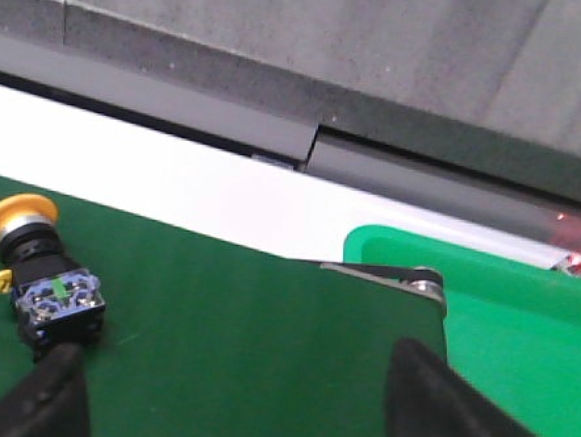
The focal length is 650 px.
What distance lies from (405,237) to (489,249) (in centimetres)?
11.1

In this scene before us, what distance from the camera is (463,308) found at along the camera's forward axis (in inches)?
19.80

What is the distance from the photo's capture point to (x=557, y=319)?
1.706 ft

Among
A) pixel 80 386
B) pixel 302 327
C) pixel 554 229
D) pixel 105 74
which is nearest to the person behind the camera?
pixel 80 386

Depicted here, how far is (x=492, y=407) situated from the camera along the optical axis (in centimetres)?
8.5

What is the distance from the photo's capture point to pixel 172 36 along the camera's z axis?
0.502 metres

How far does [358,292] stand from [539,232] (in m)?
0.285

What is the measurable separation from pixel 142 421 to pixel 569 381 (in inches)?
12.86

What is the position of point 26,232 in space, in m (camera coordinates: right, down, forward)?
(-0.130, 0.007, 0.311)

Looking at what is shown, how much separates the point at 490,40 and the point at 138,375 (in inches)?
20.65

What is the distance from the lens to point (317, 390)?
1.059 feet

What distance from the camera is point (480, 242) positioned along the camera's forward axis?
574mm

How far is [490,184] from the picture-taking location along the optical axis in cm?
57.6

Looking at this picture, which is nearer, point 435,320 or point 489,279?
point 435,320

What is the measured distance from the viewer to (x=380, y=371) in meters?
0.344

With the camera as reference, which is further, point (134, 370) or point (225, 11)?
point (225, 11)

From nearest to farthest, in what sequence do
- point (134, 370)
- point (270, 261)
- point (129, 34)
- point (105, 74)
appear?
point (134, 370)
point (270, 261)
point (129, 34)
point (105, 74)

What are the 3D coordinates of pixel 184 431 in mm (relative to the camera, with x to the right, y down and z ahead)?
(-47, 94, 286)

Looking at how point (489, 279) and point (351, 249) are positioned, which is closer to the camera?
point (351, 249)

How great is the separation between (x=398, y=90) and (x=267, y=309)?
10.24 inches

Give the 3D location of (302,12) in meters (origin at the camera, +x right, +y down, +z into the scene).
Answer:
(0.011, -0.189, 0.599)

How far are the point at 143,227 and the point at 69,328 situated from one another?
9.7 centimetres

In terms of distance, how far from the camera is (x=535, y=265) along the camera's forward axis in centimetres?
57.1
